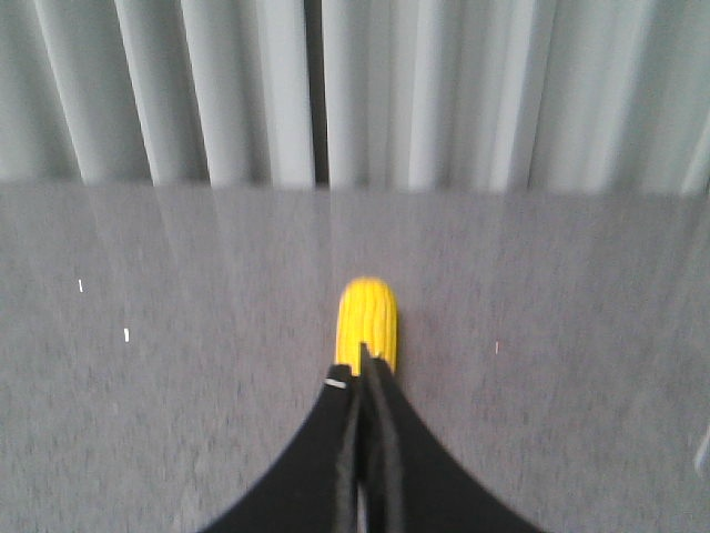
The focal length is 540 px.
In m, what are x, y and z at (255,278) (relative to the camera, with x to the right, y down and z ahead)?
(-0.101, 0.026, 0.576)

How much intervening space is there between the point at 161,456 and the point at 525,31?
58.8cm

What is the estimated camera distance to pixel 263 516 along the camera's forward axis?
64mm

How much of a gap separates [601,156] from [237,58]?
505 millimetres

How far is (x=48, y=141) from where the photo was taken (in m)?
0.808

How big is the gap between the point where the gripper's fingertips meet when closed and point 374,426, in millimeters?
30

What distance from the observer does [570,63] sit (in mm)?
685

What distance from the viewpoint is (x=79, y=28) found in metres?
0.711

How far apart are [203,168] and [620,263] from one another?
1.929ft

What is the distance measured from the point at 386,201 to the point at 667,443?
42.8cm

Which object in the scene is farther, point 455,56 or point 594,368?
point 455,56

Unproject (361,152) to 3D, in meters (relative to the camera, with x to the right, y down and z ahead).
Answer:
(0.014, -0.143, 0.772)

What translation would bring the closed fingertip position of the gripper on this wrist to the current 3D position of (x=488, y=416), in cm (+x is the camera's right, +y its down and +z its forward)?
(10.1, 9.2, 30.1)

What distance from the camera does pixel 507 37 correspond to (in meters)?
0.663

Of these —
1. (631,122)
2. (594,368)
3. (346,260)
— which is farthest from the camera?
(631,122)

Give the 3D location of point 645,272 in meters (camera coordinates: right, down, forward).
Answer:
(0.307, 0.020, 0.576)

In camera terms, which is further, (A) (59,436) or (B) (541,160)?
(B) (541,160)

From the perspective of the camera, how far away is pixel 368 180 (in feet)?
2.611

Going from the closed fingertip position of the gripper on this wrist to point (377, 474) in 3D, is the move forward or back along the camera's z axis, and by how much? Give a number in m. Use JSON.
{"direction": "back", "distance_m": 0.039}

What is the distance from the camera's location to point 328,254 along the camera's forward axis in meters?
0.614

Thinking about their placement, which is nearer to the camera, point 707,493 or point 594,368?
point 707,493

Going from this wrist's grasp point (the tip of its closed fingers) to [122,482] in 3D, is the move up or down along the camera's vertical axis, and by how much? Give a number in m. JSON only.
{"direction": "down", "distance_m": 0.124}

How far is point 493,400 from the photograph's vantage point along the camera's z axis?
1.415 feet

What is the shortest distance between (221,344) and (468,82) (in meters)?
0.459

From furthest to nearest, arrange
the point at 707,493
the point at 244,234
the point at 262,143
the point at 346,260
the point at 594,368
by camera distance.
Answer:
the point at 262,143 > the point at 244,234 > the point at 346,260 > the point at 594,368 > the point at 707,493

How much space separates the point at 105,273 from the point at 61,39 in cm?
34.1

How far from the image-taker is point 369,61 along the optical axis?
70.7 centimetres
